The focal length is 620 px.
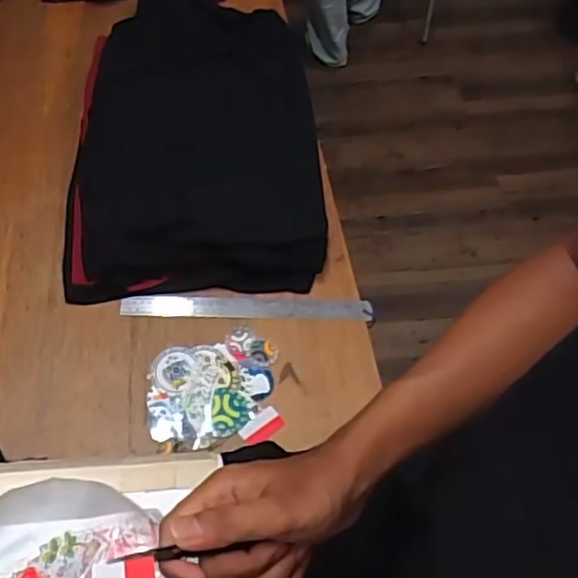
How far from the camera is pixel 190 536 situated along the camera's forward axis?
378 mm

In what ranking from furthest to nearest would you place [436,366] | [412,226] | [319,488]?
[412,226]
[436,366]
[319,488]

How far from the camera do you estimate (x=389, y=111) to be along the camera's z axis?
209.4cm

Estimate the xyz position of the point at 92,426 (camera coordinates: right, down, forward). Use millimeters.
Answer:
(-236, 162, 735)

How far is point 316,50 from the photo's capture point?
2129 millimetres

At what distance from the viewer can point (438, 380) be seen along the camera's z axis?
1.525ft

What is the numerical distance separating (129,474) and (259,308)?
322mm

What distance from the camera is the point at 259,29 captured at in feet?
3.50

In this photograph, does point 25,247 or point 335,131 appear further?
point 335,131

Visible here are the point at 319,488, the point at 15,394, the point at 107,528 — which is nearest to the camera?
the point at 319,488

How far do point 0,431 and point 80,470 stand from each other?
0.22m

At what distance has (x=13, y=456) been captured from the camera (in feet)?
2.31

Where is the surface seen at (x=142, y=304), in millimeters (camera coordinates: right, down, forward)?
(-196, 18, 813)

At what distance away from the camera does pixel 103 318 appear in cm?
79.6

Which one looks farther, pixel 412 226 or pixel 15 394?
pixel 412 226

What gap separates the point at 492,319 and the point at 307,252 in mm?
363

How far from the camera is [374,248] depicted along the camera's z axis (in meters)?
1.83

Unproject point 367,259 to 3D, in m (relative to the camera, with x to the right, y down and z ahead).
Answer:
(0.210, -0.093, 1.809)

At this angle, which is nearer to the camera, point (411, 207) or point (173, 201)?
point (173, 201)

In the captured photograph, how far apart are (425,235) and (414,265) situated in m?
0.11

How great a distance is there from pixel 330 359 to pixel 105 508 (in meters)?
0.35

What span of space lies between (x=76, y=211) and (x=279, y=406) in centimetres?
37.5

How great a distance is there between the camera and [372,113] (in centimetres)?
207.3
